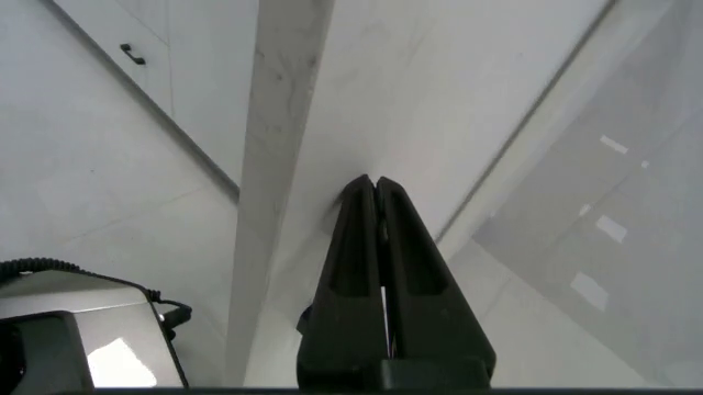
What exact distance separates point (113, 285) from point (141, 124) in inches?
29.86

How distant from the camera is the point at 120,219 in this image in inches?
33.93

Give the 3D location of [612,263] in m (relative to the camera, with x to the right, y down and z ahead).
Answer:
(0.681, 0.154, 0.954)

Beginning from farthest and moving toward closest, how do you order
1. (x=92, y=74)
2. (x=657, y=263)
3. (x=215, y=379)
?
1. (x=92, y=74)
2. (x=657, y=263)
3. (x=215, y=379)

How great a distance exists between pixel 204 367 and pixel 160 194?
1.540 feet

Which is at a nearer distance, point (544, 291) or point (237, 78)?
point (237, 78)

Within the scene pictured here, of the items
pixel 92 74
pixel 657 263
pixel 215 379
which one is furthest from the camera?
pixel 92 74

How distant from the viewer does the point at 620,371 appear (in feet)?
2.986

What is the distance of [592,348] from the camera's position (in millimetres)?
941

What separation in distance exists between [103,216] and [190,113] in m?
0.360

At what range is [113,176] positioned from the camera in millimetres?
949

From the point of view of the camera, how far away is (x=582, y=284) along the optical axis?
3.380 feet

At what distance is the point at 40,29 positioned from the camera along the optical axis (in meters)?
1.376

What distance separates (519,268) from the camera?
1125 mm

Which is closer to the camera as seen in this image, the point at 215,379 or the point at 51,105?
the point at 215,379

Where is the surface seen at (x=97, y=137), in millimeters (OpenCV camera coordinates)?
(-745, -197, 1033)

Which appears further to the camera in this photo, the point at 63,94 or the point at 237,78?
the point at 63,94

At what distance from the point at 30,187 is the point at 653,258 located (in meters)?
1.554

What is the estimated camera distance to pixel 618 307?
0.993 metres

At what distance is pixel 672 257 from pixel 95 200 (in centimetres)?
141.4

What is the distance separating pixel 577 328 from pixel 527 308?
0.133 meters

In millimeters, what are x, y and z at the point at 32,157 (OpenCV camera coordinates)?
(-859, -130, 950)

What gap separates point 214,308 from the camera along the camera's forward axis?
764 millimetres
